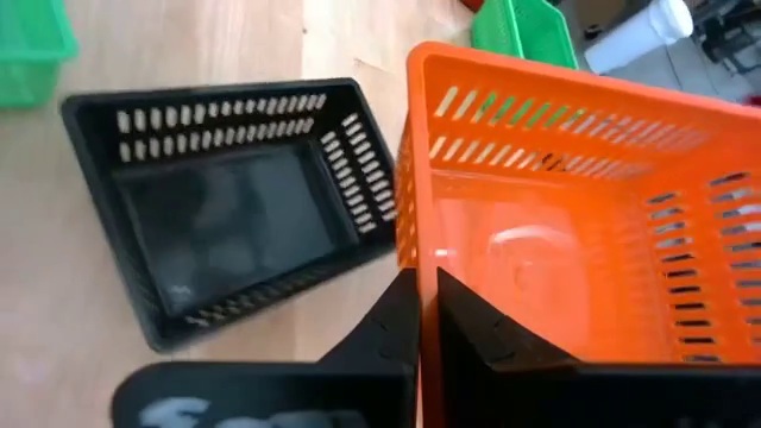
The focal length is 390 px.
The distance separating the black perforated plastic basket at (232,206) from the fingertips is 15 cm.
